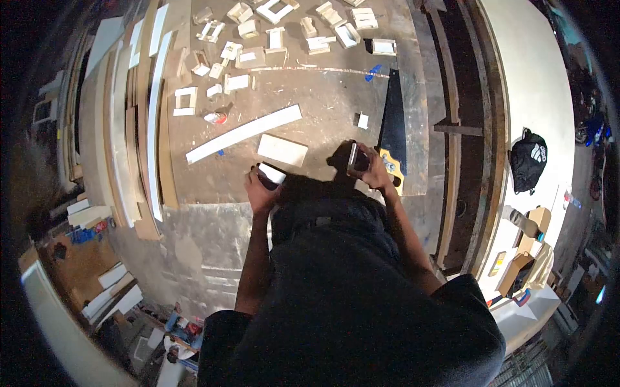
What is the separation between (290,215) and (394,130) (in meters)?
0.400

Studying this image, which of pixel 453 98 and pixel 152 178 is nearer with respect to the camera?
pixel 152 178

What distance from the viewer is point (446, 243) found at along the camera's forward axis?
1271 mm

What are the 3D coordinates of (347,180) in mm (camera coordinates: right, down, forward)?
(108, -40, 639)

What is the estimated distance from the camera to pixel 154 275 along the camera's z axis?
1593 millimetres

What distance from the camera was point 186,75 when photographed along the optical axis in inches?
20.75

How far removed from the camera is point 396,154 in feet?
1.899

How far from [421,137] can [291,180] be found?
45.0 centimetres

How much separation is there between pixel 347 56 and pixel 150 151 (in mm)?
816

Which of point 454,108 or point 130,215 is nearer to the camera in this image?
point 130,215

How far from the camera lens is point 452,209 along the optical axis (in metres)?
1.151

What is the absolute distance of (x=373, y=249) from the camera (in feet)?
1.283

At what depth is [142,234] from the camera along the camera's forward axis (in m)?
0.716

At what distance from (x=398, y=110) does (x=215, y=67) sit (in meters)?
0.620

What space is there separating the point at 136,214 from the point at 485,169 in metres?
1.743

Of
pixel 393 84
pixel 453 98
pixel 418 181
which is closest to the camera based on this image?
pixel 393 84

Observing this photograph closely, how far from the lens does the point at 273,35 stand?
19.14 inches

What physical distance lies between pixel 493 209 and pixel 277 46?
1.123 metres

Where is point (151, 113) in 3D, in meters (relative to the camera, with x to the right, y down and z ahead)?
(-0.640, -0.314, 0.543)

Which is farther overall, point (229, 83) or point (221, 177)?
point (221, 177)

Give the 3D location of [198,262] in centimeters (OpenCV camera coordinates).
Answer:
(-110.2, 66.1, 159.3)

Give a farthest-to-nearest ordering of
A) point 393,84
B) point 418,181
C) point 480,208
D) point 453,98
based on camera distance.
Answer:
point 453,98 > point 480,208 > point 418,181 > point 393,84

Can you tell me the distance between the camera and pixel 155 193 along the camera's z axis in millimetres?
651
